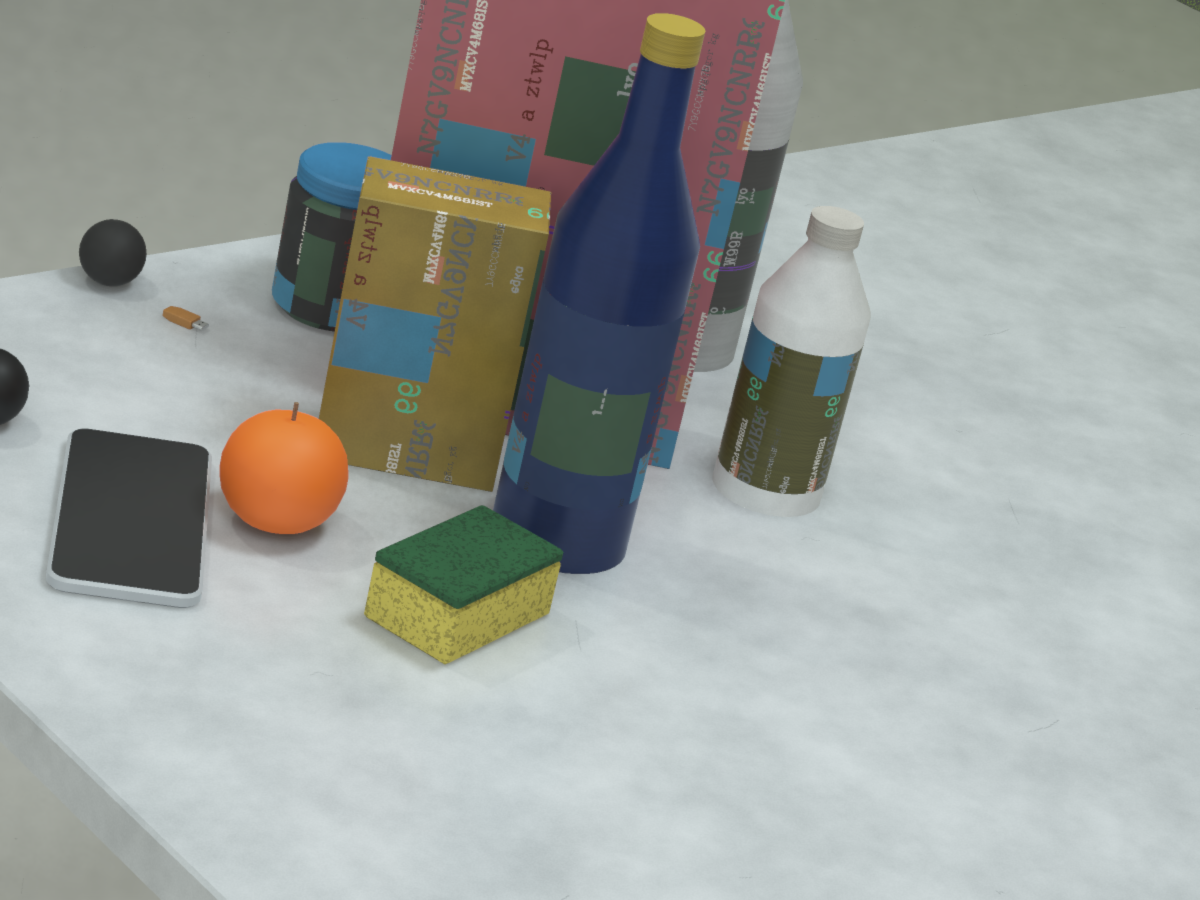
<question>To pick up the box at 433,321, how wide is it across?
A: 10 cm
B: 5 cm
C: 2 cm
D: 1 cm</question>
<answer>A</answer>
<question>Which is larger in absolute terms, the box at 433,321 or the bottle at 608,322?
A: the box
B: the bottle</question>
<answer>B</answer>
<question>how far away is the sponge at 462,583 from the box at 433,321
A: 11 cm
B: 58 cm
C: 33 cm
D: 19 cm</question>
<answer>D</answer>
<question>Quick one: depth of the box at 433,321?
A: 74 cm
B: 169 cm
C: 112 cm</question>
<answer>B</answer>
